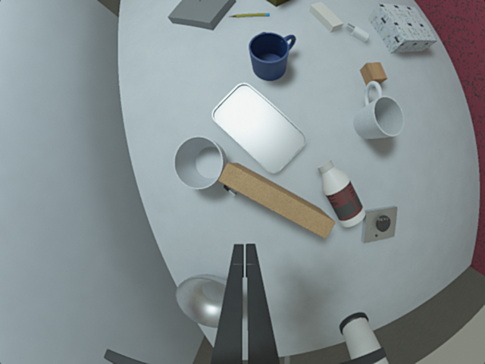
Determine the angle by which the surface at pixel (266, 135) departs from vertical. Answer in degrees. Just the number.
90
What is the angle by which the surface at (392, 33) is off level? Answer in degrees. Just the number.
90
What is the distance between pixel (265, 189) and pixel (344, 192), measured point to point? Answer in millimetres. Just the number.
147
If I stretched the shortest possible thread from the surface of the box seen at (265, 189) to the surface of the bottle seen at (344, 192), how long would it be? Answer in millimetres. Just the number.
18
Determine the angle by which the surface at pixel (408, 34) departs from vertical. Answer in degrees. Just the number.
90
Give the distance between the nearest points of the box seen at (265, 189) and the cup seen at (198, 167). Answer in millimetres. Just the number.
6
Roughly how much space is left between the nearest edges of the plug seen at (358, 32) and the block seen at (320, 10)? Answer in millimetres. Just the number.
10
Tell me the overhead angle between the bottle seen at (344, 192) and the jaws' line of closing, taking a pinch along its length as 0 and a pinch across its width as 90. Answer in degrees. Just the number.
57
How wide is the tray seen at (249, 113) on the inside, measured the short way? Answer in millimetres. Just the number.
98
